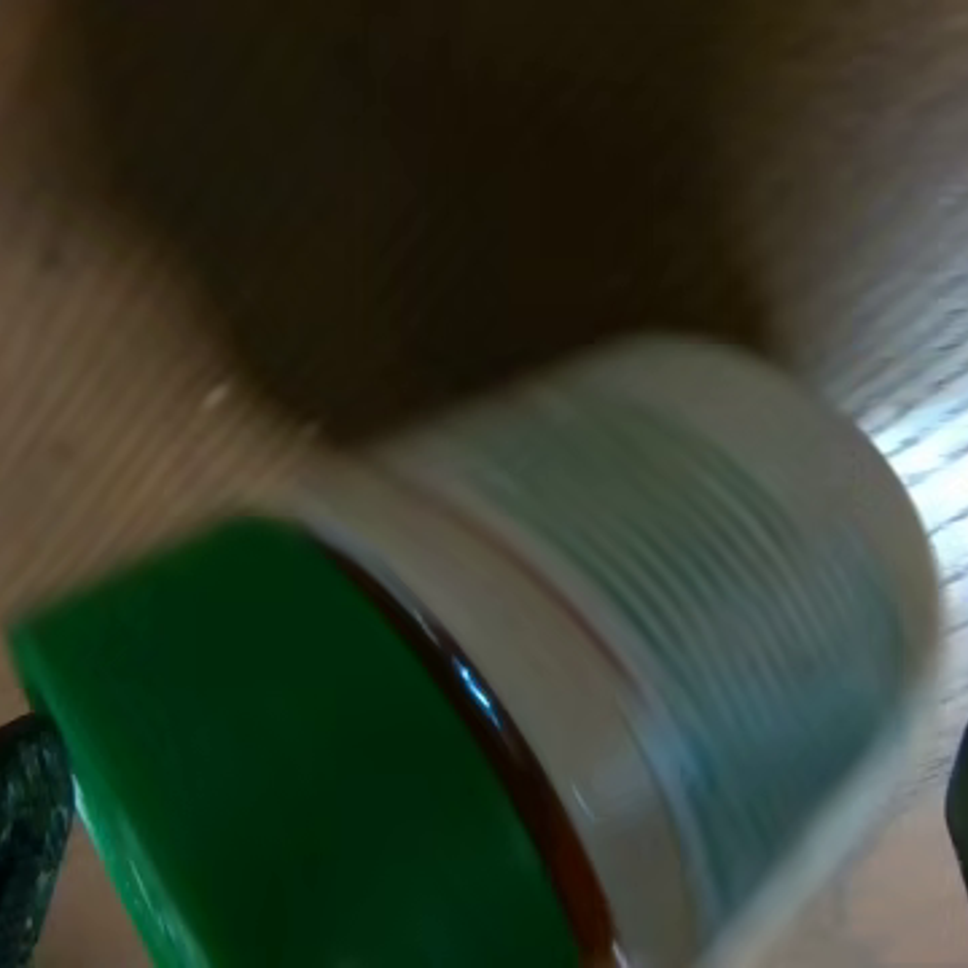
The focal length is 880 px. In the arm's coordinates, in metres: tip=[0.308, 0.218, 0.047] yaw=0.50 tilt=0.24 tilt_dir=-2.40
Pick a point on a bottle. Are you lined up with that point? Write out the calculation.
Bottle: at (342, 721)
Where the gripper would land: (498, 800)
Gap right in the image ≈ -0.015 m
Gap up in the image ≈ 0.015 m
Image right, in the arm's axes = (cos(yaw), sin(yaw)) = (cos(0.50), sin(0.50)) = (0.878, 0.479)
Image up, in the arm's axes = (-sin(yaw), cos(yaw)) = (-0.479, 0.878)
Move = gap right × image right + gap up × image up = -0.015 × (0.878, 0.479) + 0.015 × (-0.479, 0.878) = (-0.020, 0.006) m
New position = tip + move = (0.308, 0.218) + (-0.020, 0.006) = (0.288, 0.224) m
Length of the move = √((-0.020)² + 0.006²) = 0.021 m
Lined up (within 0.02 m)? 0.021 ≥ 0.02, so no
